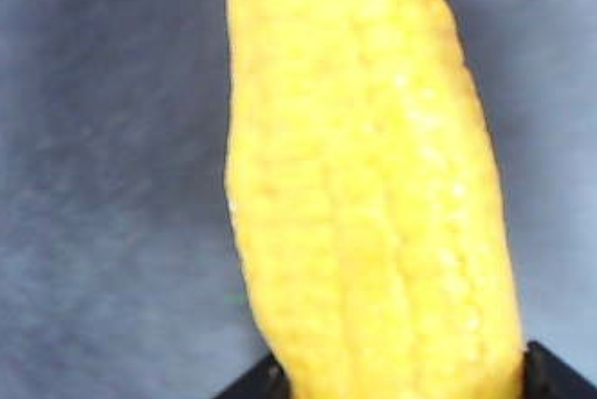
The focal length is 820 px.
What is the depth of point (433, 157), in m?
0.11
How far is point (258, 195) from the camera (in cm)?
11.3
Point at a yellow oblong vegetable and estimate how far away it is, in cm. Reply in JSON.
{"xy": [363, 185], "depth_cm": 10.9}
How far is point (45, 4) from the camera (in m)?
0.15
